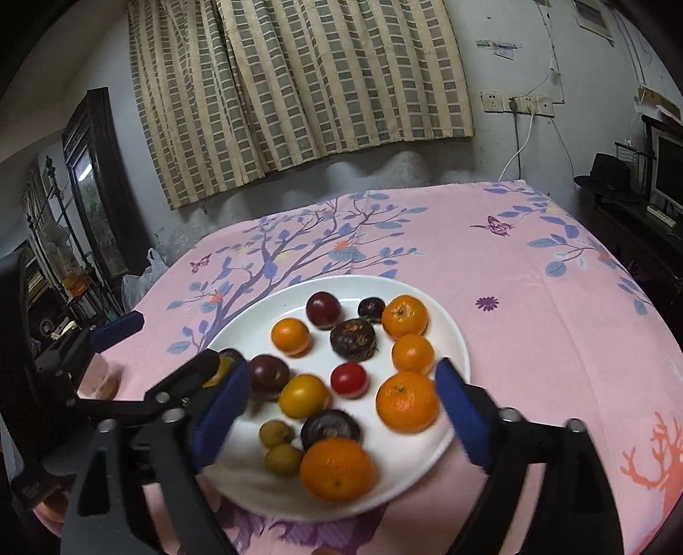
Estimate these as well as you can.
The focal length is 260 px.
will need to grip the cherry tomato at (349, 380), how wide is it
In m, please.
Best guess: 0.031 metres.
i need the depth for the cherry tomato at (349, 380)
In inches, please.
Looks like 7.8 inches.
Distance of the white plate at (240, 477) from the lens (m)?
The white plate at (240, 477) sits about 0.154 metres away.
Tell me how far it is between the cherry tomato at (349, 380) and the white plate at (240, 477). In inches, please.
They're about 4.7 inches apart.
